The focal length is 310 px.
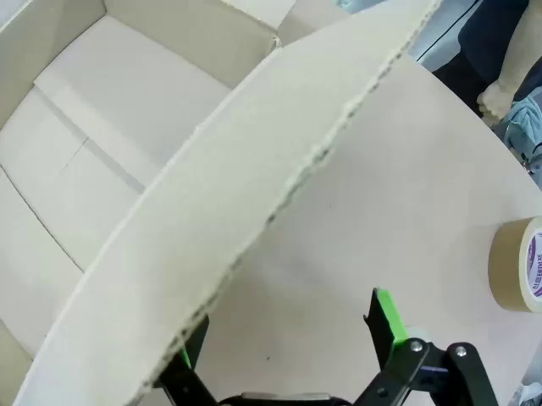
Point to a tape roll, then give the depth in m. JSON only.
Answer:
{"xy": [518, 266], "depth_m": 0.232}

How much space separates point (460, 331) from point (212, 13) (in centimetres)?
38.1

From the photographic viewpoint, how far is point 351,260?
26.4cm

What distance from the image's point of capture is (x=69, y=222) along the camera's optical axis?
0.787ft

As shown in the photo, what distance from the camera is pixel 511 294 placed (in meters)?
0.24

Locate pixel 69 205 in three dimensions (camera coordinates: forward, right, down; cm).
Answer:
(24.2, -19.1, -0.4)

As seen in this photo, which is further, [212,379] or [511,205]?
[511,205]

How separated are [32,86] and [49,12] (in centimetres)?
9.4

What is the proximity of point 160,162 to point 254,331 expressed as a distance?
16.9cm

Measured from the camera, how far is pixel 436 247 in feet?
0.90

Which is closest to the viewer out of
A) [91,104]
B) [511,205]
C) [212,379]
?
[212,379]

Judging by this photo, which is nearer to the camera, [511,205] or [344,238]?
[344,238]

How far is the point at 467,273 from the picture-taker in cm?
27.5

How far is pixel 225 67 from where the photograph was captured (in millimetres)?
247

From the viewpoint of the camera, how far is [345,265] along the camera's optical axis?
0.863ft

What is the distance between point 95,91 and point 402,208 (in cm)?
33.4

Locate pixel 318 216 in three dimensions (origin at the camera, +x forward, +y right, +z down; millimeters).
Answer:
(268, 41, 5)

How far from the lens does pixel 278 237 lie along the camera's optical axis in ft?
0.86
